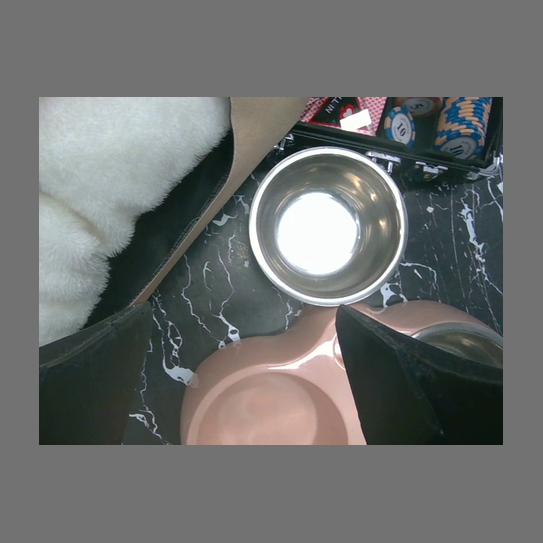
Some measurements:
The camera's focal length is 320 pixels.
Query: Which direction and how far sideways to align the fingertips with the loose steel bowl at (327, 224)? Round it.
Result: 8 cm right
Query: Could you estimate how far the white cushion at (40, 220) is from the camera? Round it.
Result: 19 cm
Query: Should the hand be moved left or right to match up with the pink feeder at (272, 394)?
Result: right
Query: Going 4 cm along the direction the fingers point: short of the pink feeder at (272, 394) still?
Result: no
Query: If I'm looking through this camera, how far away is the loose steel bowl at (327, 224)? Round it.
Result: 30 cm
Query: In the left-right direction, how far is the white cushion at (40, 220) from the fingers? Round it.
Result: 13 cm left
